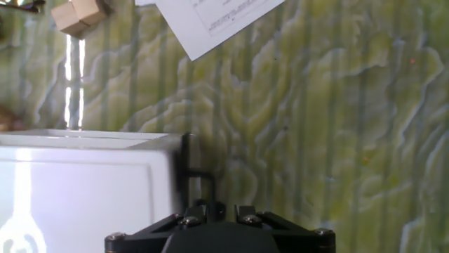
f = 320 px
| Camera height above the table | 43.9 cm |
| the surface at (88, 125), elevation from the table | 0.0 cm |
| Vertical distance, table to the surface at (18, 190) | 18.9 cm |
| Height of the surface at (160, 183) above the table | 19.0 cm |
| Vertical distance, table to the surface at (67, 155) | 20.8 cm |
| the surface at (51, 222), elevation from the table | 18.8 cm |
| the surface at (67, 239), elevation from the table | 18.6 cm |
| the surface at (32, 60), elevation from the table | 0.0 cm |
